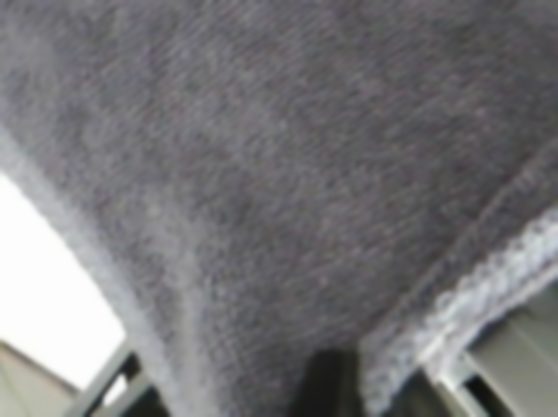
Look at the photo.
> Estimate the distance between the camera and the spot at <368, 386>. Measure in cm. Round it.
about 10cm
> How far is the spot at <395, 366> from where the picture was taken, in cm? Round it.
about 11cm
